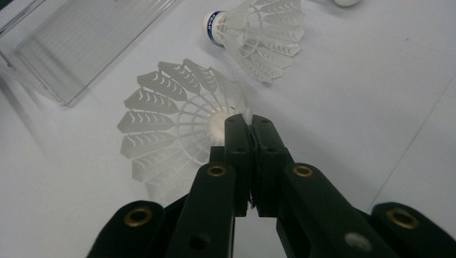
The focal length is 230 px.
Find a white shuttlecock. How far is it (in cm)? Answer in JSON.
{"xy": [257, 29], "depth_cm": 19.3}
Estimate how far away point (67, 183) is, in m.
0.188
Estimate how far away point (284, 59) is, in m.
0.184
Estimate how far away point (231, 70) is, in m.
0.192
